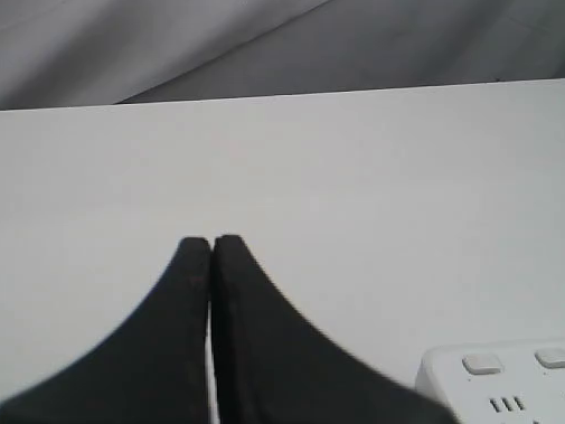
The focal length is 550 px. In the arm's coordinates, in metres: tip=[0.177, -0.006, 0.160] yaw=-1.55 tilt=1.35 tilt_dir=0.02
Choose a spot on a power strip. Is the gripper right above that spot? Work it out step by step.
Power strip: pixel (508, 387)
Spot straight below the gripper: below the picture
Offset right in the picture ≈ 0.149 m
Offset up in the picture ≈ 0.088 m
Picture right, in the arm's axes = (cos(yaw), sin(yaw)) = (cos(-1.55), sin(-1.55)) = (0.021, -1.000)
Picture up, in the arm's axes = (-sin(yaw), cos(yaw)) = (1.000, 0.021)
Move = offset right × picture right + offset up × picture up = 0.149 × (0.021, -1.000) + 0.088 × (1.000, 0.021) = (0.091, -0.147) m
Goal = tip + move = (0.177, -0.006) + (0.091, -0.147) = (0.268, -0.153) m
Length of the move = √(0.091² + (-0.147)²) = 0.173 m
Lined up (within 0.02 m)? 0.173 ≥ 0.02, so no
